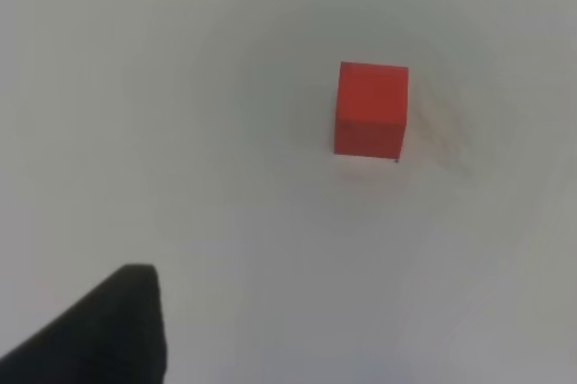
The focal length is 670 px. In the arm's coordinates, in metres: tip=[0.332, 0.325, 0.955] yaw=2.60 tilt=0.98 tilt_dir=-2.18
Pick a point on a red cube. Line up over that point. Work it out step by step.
Red cube: pixel (370, 109)
Spot straight below the gripper: below the image
Error right in the image ~ 0.018 m
Error up in the image ~ 0.156 m
Image right, in the arm's axes = (cos(yaw), sin(yaw)) = (cos(2.60), sin(2.60)) = (-0.857, 0.516)
Image up, in the arm's axes = (-sin(yaw), cos(yaw)) = (-0.516, -0.857)
Move = error right * image right + error up * image up = 0.018 * (-0.857, 0.516) + 0.156 * (-0.516, -0.857) = (-0.096, -0.124) m
New position = tip + move = (0.332, 0.325) + (-0.096, -0.124) = (0.236, 0.201) m
Length of the move = sqrt((-0.096)**2 + (-0.124)**2) = 0.157 m
Lined up already (within 0.02 m)? 0.157 >= 0.02, so no
